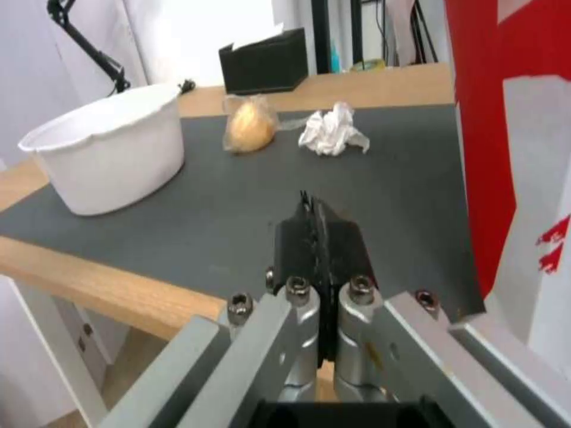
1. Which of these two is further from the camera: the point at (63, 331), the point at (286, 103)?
the point at (63, 331)
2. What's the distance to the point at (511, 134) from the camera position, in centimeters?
14.2 cm
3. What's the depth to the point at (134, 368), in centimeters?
126.0 cm
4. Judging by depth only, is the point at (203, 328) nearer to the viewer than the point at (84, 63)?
yes
